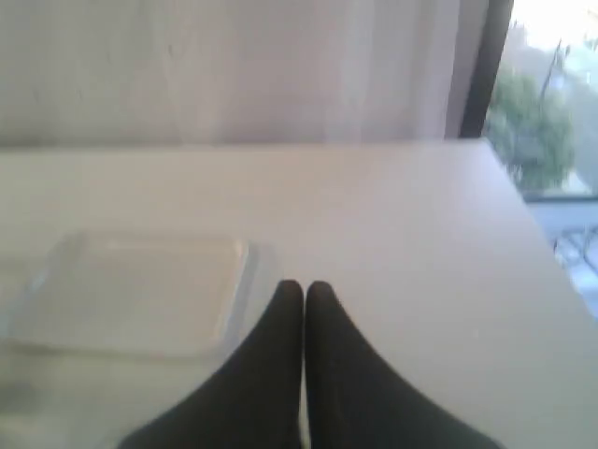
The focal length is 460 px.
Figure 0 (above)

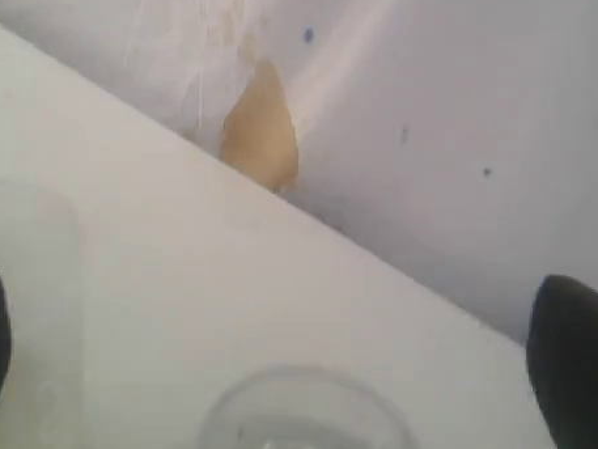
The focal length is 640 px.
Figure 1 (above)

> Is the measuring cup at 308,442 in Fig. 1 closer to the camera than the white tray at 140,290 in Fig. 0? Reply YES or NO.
YES
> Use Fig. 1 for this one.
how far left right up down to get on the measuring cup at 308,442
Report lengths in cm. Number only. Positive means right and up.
[+2.5, -20.1]
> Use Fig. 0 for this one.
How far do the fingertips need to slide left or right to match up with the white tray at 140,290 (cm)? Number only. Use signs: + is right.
-17.4
